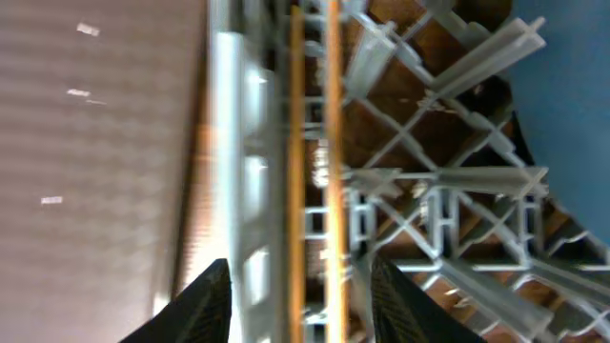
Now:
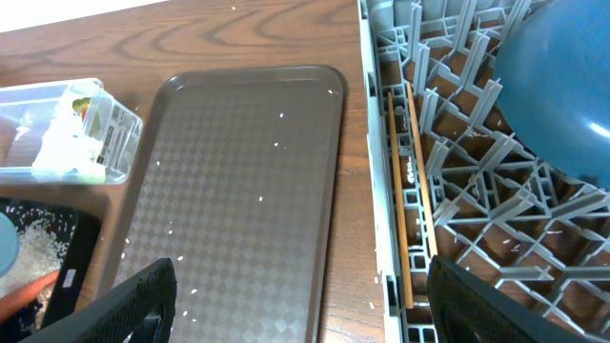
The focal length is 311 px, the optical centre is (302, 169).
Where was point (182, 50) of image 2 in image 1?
out of view
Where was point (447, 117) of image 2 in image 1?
[394, 68]
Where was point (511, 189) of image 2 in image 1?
[479, 218]
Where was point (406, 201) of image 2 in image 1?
[308, 228]
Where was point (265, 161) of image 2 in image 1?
[58, 124]
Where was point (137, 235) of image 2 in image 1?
out of view
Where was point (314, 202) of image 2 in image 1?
[150, 211]
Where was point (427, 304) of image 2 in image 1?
on the gripper
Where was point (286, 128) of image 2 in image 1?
[98, 58]
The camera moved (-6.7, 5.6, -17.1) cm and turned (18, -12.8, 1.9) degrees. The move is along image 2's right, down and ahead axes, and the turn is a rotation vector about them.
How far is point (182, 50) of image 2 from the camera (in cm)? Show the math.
In image 1: out of view, so can't triangulate
Estimated depth ~ 52.5 cm
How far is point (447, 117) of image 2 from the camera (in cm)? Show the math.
In image 1: (394, 68)
Lens distortion: small
With the camera's turn undone = (394, 68) rotated by (-18, 12.8, -1.9) degrees = (467, 161)
Shift in y = 161 - 117 = 44 px
Pixels from centre = 161 - 169 = -8 px
Depth = (focal length * move down - pixels from centre * move ahead) / shift = (311 * 5.6 - (-8) * (-17.1)) / 44 = (1741.6 - 136.8) / 44 = 1604.8 / 44 = 36.5 cm
